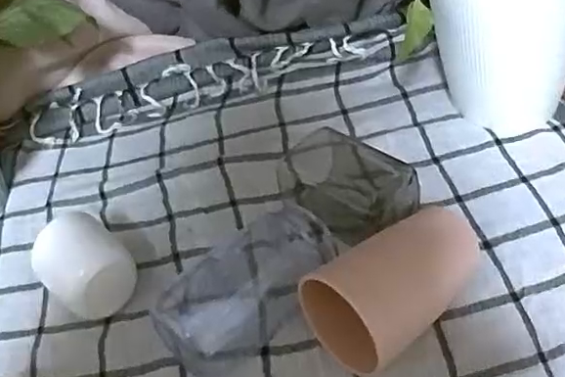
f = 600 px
<question>Moving the pinkish-tan cup at (381, 295) horizontally to reach the plain white cup at (77, 259): right or left?</question>
<answer>Left</answer>
<question>Is the pinkish-tan cup at (381, 295) broader than 100 mm? True or false?</question>
<answer>False</answer>
